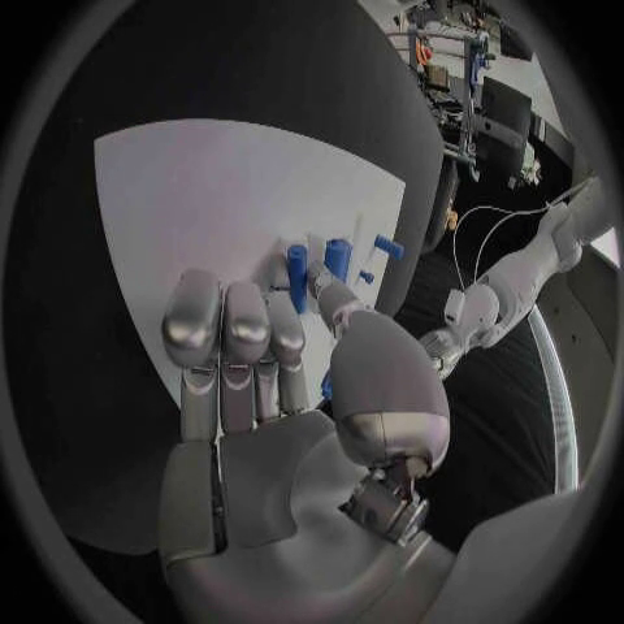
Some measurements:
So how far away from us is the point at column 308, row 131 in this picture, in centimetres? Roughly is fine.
10 cm
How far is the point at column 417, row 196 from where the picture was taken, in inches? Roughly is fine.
13 in
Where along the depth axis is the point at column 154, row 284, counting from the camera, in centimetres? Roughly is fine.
8 cm
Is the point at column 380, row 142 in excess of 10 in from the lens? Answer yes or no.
no
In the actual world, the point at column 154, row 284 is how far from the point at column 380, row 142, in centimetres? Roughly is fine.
25 cm
